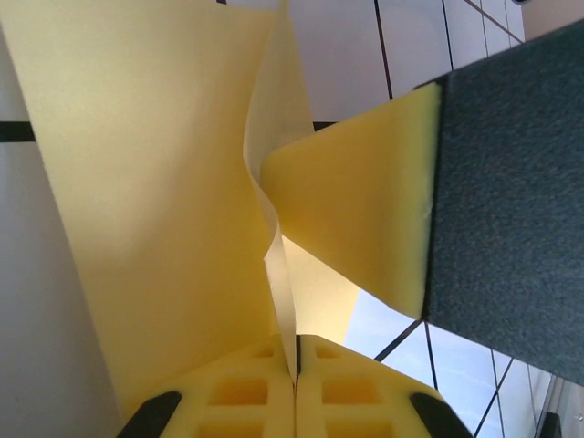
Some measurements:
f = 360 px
The thin yellow paper sheet @ (149, 93) is positioned to the gripper's left.
The approach-axis offset between the TCP and the thin yellow paper sheet @ (149, 93) is 2.5 centimetres.
Seen from the wrist camera, the thin yellow paper sheet @ (149, 93) sits off the gripper axis vertically, at 6.1 centimetres up.
